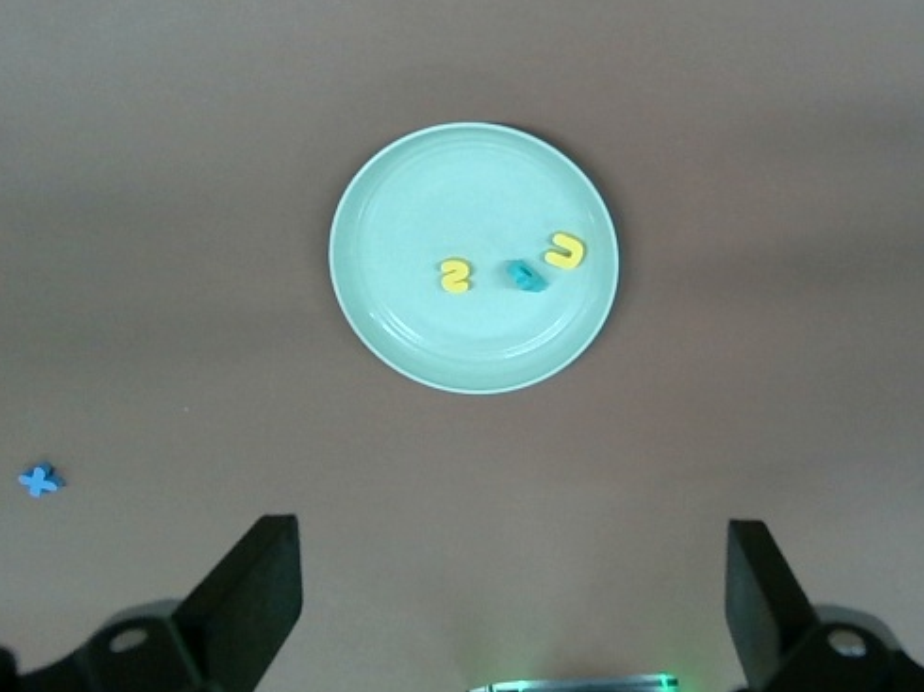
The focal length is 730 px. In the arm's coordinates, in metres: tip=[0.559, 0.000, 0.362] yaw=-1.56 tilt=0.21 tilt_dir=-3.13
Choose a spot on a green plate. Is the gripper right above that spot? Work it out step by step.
Green plate: at (470, 347)
Spot straight below the gripper: (546, 188)
Offset right in the picture ≈ -0.059 m
Offset up in the picture ≈ -0.119 m
Picture right, in the arm's axes = (cos(yaw), sin(yaw)) = (cos(-1.56), sin(-1.56)) = (0.011, -1.000)
Picture up, in the arm's axes = (-sin(yaw), cos(yaw)) = (1.000, 0.011)
Move = offset right × picture right + offset up × picture up = -0.059 × (0.011, -1.000) + (-0.119) × (1.000, 0.011) = (-0.120, 0.058) m
New position = tip + move = (0.559, 0.000) + (-0.120, 0.058) = (0.439, 0.058) m
Distance to move = √((-0.120)² + 0.058²) = 0.133 m
Lined up (within 0.02 m)? 0.133 ≥ 0.02, so no
